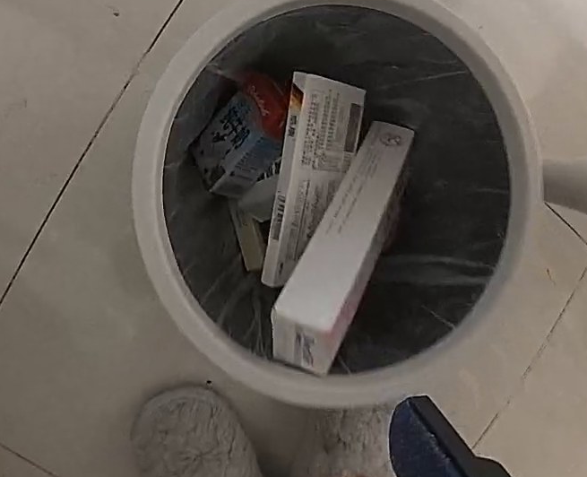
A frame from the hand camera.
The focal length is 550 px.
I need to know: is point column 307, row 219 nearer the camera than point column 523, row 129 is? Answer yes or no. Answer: no
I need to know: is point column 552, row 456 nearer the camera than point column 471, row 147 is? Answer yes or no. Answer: no
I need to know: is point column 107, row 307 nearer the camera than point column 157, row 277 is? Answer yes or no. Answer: no
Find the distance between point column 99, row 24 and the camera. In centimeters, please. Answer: Point column 99, row 24 has a depth from the camera of 52.0 centimetres.
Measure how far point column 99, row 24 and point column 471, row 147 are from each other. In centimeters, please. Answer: Point column 99, row 24 and point column 471, row 147 are 39.1 centimetres apart.
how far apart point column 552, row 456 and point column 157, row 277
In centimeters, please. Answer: The real-world distance between point column 552, row 456 and point column 157, row 277 is approximately 70.0 centimetres.
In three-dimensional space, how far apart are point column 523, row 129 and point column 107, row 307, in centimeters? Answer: The distance of point column 523, row 129 from point column 107, row 307 is about 44.4 centimetres.
